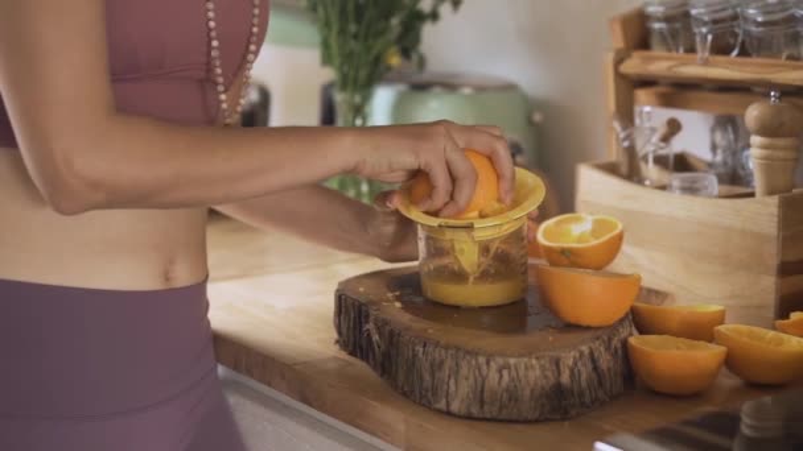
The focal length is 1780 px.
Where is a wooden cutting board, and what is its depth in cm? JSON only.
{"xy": [480, 351], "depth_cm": 142.8}
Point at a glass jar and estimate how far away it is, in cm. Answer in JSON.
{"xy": [474, 264], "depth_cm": 157.3}
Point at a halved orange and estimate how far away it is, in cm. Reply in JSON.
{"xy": [587, 294], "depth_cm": 146.8}
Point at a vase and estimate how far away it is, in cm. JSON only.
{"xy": [354, 118], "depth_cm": 246.5}
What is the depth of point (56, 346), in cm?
146.2
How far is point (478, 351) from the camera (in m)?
1.428
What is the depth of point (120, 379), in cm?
149.0
